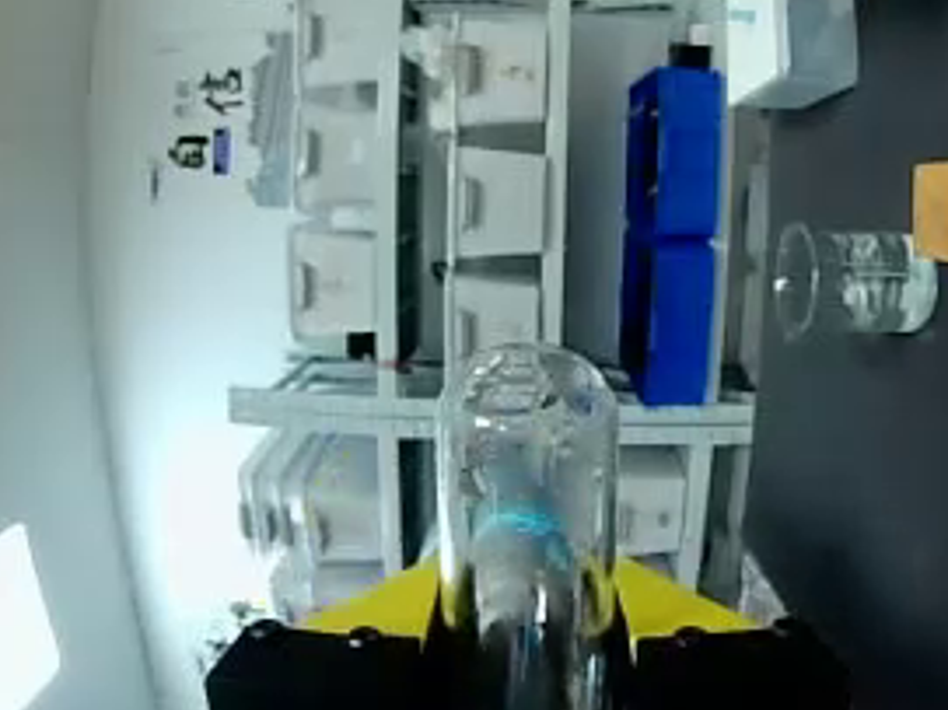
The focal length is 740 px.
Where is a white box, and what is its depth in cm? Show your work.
Location: (498, 187)
Opposite edges: (498, 152), (498, 253)
Size in the image = 253 - 152 = 101 px
Real size ≈ 24.2 cm
Distance from the camera = focal length × real size / size in the image = 740 × 24.2 / 101 = 177.3 cm
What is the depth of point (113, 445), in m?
2.499
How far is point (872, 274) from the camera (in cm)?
37.4
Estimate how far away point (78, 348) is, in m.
2.347
